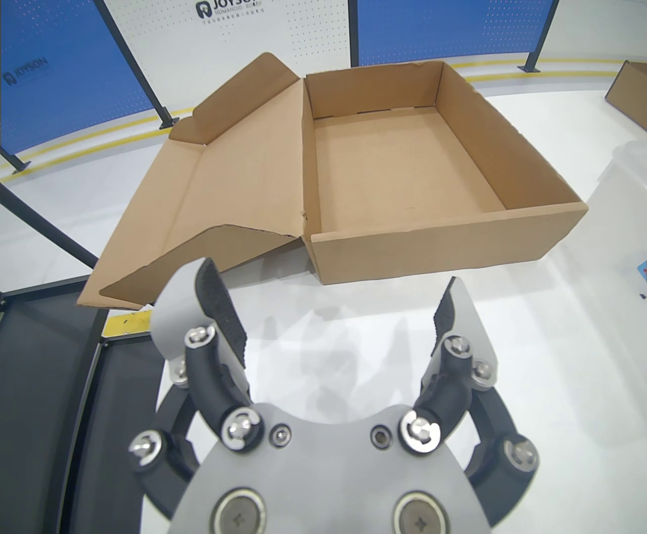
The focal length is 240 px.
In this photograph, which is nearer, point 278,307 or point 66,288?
point 278,307

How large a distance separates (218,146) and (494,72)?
7.239ft

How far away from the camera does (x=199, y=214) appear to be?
299 millimetres

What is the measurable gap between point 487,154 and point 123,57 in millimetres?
1945

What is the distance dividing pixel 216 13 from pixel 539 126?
172.1 centimetres

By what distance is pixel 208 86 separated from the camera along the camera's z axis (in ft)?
4.901

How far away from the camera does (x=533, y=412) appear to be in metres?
0.158

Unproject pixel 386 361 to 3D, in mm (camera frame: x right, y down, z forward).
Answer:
(52, 74, 191)

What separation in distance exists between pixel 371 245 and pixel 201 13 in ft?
5.999

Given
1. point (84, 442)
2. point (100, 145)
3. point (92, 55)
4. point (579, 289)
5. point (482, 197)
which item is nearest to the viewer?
point (579, 289)

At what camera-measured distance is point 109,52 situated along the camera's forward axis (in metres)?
1.204

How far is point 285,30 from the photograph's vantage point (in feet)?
4.409

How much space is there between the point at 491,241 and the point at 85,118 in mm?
2327

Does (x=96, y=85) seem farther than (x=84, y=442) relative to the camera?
Yes

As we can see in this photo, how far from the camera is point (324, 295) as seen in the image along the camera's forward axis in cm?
22.9

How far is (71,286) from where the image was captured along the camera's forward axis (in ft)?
1.457

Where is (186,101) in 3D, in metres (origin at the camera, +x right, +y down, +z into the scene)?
(-0.887, -1.101, 1.534)

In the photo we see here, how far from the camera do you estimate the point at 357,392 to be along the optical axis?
0.181m

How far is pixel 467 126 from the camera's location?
30.0 centimetres

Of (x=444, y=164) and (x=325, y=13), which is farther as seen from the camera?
(x=325, y=13)

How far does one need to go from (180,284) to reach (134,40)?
1949 mm

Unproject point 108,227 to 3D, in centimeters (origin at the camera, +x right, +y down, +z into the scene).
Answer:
(-92.8, -17.8, 101.5)

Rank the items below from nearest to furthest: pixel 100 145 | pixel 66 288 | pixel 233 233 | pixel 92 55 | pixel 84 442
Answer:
pixel 233 233
pixel 84 442
pixel 66 288
pixel 92 55
pixel 100 145
